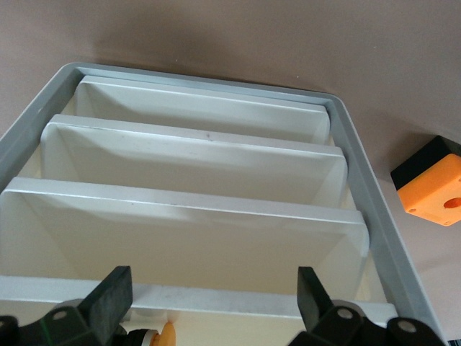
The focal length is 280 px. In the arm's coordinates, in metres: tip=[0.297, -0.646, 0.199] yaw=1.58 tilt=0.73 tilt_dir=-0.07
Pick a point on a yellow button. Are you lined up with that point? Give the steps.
Yellow button: pixel (168, 336)
Going straight down, the gripper lands at: (215, 281)
Gap right in the image: about -0.028 m
Gap up in the image: about -0.026 m
Image right, in the arm's axes = (cos(yaw), sin(yaw)) = (cos(1.58), sin(1.58)) = (-0.009, 1.000)
Image up, in the arm's axes = (-sin(yaw), cos(yaw)) = (-1.000, -0.009)
Move = gap right * image right + gap up * image up = -0.028 * (-0.009, 1.000) + (-0.026) * (-1.000, -0.009) = (0.026, -0.028) m
Target = tip + move = (0.297, -0.646) + (0.026, -0.028) = (0.323, -0.674) m
Length of the move = sqrt(0.026^2 + (-0.028)^2) = 0.038 m
Lined up (within 0.02 m)? 0.038 >= 0.02, so no
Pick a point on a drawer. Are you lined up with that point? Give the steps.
Drawer: pixel (238, 301)
Going straight down, the gripper lands at: (215, 281)
Gap right in the image: about 0.014 m
Gap up in the image: about 0.005 m (measured parallel to the ground, though from here the point appears below the landing spot)
Image right, in the arm's axes = (cos(yaw), sin(yaw)) = (cos(1.58), sin(1.58)) = (-0.009, 1.000)
Image up, in the arm's axes = (-sin(yaw), cos(yaw)) = (-1.000, -0.009)
Move = gap right * image right + gap up * image up = 0.014 * (-0.009, 1.000) + 0.005 * (-1.000, -0.009) = (-0.005, 0.014) m
Target = tip + move = (0.297, -0.646) + (-0.005, 0.014) = (0.292, -0.632) m
Length of the move = sqrt((-0.005)^2 + 0.014^2) = 0.015 m
Lined up (within 0.02 m)? 0.015 < 0.02, so yes
